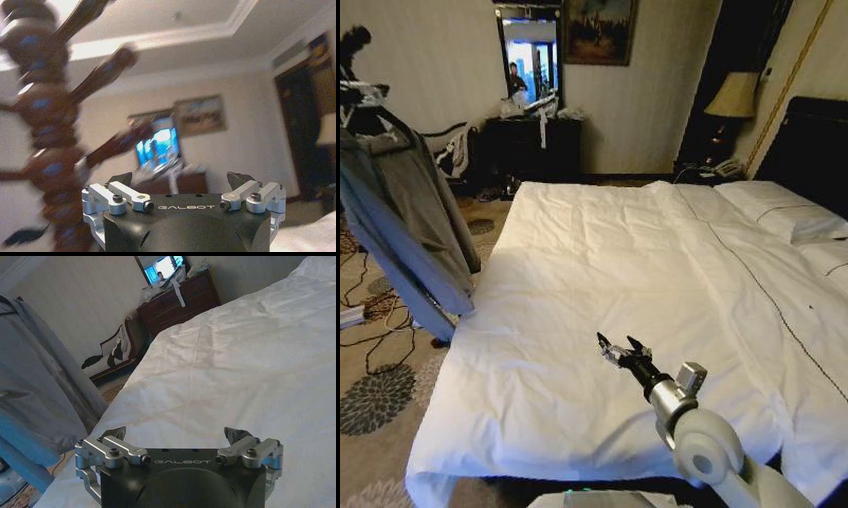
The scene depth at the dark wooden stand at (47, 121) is 0.9 feet.
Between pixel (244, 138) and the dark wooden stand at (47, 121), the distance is 11.4 feet.
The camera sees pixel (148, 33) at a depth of 7.9 feet.
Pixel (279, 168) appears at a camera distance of 11.3 feet.
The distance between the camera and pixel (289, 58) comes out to 10.1 feet.
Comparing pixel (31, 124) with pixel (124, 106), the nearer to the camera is pixel (31, 124).
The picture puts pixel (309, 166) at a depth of 10.8 feet.
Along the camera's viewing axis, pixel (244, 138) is 11.4 feet out.
